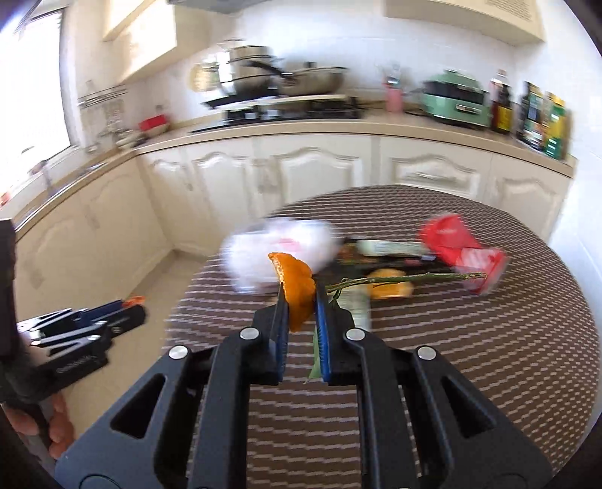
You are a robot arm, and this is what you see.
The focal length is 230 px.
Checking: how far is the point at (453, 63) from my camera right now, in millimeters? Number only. 737
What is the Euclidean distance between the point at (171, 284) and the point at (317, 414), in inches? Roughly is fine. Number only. 55
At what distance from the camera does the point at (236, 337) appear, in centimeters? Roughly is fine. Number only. 7
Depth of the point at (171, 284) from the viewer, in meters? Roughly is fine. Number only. 1.24
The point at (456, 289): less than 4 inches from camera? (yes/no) No
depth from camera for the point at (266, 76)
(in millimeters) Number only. 903
